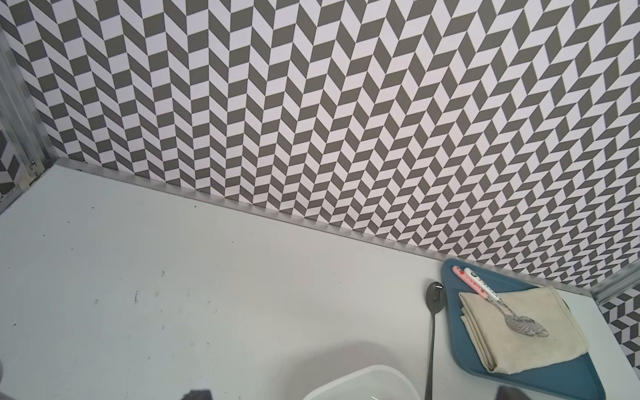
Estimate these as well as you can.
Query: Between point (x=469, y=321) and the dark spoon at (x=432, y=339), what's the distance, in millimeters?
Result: 84mm
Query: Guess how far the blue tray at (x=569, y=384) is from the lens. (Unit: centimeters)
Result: 48.2cm
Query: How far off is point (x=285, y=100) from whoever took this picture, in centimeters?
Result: 43.9cm
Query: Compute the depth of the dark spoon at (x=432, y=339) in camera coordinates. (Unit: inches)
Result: 18.8in
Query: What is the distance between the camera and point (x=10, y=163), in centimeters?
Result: 45.5cm
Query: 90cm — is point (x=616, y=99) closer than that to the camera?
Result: Yes
